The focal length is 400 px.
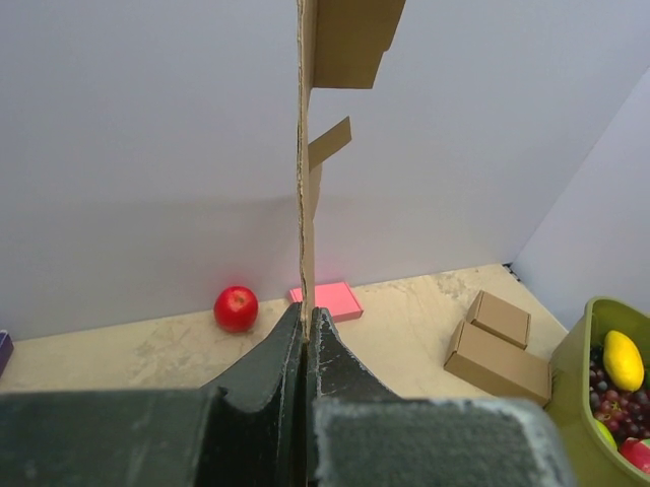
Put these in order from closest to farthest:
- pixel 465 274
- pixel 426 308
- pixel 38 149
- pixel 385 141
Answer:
pixel 38 149 < pixel 385 141 < pixel 426 308 < pixel 465 274

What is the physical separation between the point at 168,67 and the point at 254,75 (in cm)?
10.0

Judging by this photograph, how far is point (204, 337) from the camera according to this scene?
0.68 m

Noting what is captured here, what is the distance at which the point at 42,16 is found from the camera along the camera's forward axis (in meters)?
0.37

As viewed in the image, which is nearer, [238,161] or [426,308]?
[238,161]

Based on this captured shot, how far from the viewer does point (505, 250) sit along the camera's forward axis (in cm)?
103.0

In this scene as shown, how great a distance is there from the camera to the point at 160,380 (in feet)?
1.97

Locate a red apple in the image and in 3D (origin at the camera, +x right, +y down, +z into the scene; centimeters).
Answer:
(236,307), at (-16.0, 10.3, 66.3)

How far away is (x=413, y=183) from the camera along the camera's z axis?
72.6cm

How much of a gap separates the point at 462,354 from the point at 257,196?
46.0 centimetres

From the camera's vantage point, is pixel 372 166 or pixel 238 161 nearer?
pixel 238 161

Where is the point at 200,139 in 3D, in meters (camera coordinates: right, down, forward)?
(-0.170, -0.140, 0.513)

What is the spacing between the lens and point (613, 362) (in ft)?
2.35

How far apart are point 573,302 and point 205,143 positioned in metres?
0.92

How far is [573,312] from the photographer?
949 millimetres

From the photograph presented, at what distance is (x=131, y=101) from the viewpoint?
0.45 metres

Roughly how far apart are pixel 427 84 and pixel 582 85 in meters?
0.36

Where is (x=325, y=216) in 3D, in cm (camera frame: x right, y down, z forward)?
(-1.1, -5.2, 69.2)
